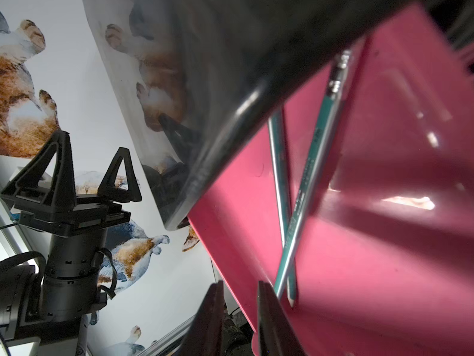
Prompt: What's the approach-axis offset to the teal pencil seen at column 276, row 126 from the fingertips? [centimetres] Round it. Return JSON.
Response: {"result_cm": 3}

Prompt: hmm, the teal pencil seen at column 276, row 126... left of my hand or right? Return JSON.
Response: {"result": "right"}

